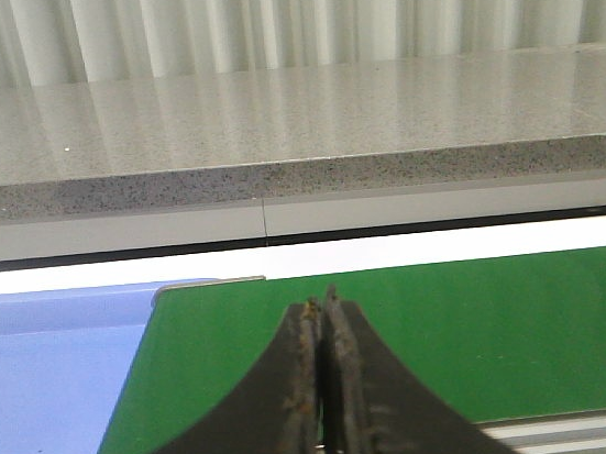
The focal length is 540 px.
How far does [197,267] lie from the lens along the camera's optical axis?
1.798ft

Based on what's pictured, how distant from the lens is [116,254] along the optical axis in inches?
22.94

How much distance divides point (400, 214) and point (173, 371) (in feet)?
1.103

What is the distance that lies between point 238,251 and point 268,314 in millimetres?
230

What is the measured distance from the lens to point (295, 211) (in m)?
0.568

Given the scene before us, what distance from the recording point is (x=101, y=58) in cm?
101.6

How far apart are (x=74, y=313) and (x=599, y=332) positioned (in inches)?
15.40

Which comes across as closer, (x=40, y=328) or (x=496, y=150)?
(x=40, y=328)

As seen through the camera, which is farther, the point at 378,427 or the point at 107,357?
the point at 107,357

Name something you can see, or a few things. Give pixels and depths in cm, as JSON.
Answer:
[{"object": "pale blue tray", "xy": [43, 383], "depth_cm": 40.5}, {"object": "green conveyor belt", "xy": [461, 327], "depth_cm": 31.7}]

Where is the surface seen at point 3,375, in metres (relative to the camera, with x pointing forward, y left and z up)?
(0.417, 0.224, -0.111)

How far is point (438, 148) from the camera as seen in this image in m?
0.540

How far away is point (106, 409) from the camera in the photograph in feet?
1.232

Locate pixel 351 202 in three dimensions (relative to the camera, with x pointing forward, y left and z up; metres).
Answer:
(0.567, -0.051, 0.026)

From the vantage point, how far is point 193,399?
0.944 ft

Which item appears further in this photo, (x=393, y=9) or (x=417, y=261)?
(x=393, y=9)

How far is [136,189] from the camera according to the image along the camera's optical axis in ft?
1.790

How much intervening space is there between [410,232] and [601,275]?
0.814 ft
